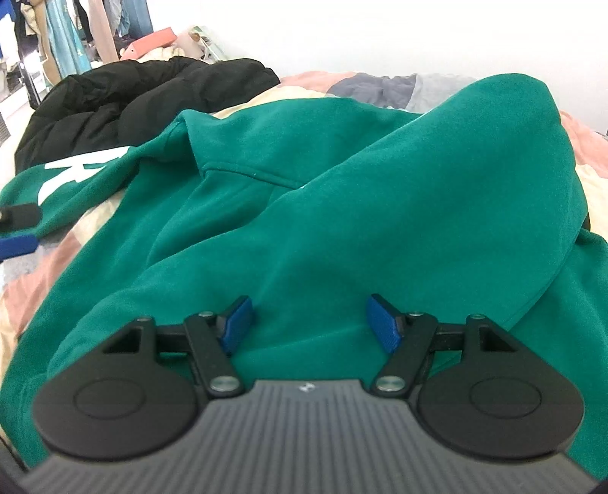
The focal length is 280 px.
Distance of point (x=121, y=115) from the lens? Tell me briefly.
The distance from the camera to point (x=121, y=115) is 38.8 centimetres.
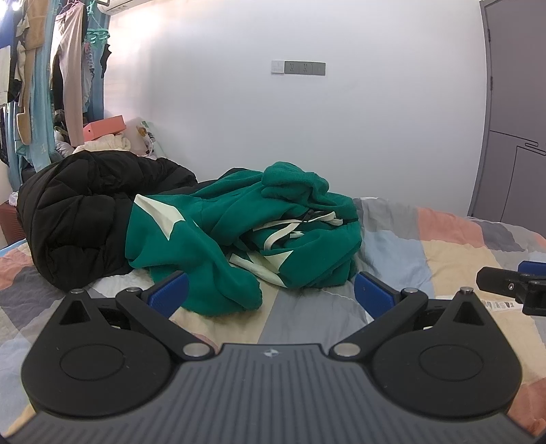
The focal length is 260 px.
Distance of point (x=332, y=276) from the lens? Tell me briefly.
The distance from the camera to point (x=332, y=276) is 43.5 centimetres.
